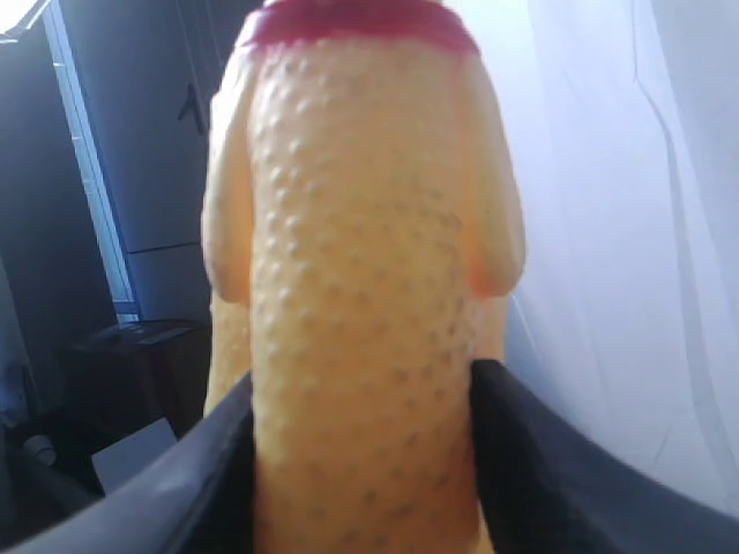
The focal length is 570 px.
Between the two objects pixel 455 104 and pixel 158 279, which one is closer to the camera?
pixel 455 104

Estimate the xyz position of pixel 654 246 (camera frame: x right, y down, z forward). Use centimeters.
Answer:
(28.1, -0.7, 56.4)

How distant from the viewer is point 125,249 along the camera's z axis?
2.28 metres

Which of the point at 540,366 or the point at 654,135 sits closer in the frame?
the point at 654,135

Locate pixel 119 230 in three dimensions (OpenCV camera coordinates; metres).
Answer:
(-0.991, -0.093, 2.283)

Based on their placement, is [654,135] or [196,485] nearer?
[196,485]

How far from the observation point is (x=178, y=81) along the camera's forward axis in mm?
1767

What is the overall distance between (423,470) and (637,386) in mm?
604

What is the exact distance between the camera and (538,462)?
79mm

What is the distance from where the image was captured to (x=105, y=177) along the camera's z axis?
225.5 cm

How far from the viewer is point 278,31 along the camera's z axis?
97 millimetres

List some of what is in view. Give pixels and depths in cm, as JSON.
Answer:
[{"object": "rubber chicken", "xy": [364, 208], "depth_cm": 9.0}]

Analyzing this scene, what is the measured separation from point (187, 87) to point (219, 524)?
5.978 feet

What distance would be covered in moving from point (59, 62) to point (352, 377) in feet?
8.38

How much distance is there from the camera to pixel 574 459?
7.9 centimetres

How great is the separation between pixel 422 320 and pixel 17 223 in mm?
2262

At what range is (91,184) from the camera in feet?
7.41

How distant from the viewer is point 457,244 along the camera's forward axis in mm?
100
